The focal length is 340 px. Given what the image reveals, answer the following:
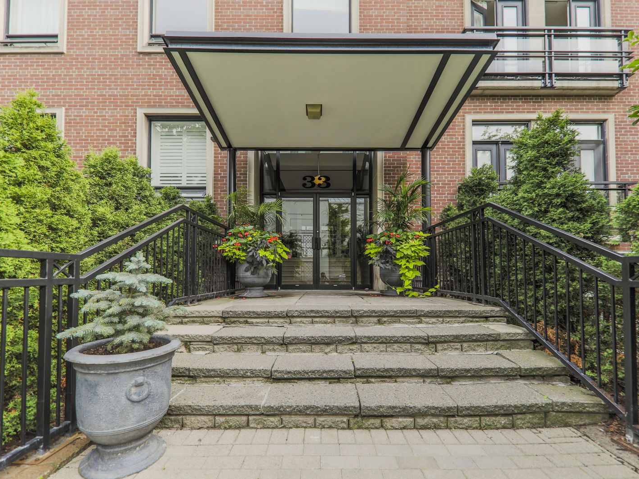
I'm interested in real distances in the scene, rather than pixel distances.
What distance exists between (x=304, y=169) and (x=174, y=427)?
5.42 metres

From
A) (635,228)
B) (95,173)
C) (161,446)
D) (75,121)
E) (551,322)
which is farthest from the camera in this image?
(75,121)

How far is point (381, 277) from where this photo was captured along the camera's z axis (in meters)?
5.04

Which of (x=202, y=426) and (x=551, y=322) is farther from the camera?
(x=551, y=322)

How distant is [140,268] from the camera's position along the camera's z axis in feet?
7.11

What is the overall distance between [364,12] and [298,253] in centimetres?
482

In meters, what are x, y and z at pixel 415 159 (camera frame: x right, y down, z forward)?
(1.87, -1.56, 6.55)

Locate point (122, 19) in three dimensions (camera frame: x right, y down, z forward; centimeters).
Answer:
(-368, -413, 647)

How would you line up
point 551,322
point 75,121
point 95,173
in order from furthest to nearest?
1. point 75,121
2. point 95,173
3. point 551,322

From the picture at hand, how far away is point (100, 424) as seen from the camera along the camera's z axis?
1782 mm

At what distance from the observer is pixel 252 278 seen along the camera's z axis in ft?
16.1

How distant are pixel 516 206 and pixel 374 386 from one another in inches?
113

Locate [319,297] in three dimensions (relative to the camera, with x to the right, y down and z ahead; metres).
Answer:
(0.01, 0.82, 4.80)

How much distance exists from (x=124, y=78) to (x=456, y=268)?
6.76m

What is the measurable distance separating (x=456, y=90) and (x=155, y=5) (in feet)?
19.9

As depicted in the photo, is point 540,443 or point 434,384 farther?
point 434,384

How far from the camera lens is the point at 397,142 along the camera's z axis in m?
5.71

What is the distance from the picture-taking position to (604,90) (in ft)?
21.2

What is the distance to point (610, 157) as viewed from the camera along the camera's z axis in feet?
21.3

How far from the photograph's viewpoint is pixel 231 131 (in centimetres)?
530

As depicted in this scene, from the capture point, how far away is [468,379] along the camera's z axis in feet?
8.42

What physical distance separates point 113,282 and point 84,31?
6.13 metres

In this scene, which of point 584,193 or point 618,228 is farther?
point 584,193
